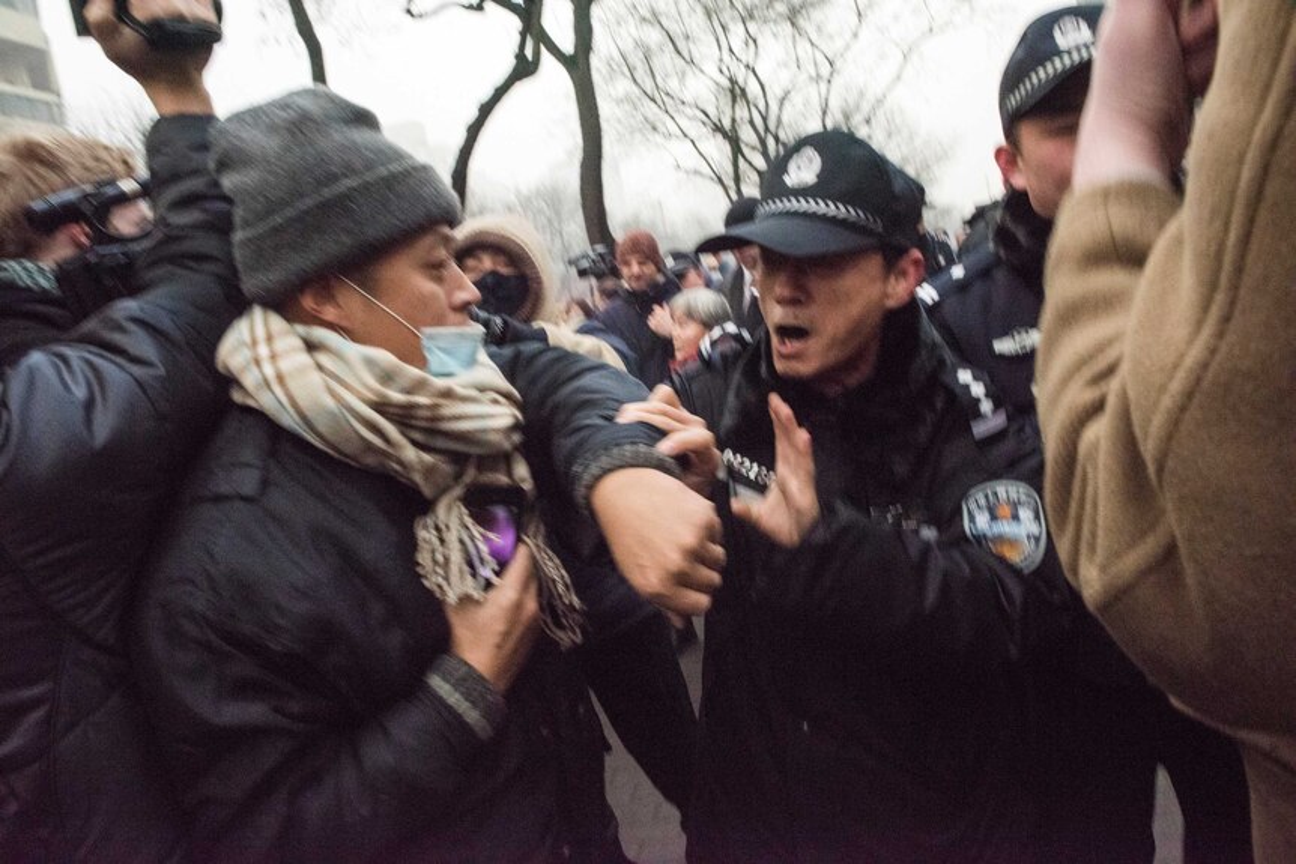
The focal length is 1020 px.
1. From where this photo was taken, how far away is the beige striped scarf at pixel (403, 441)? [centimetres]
90.6 centimeters
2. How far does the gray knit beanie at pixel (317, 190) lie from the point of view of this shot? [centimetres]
92.8 centimeters
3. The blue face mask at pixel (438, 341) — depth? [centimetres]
98.8 centimeters
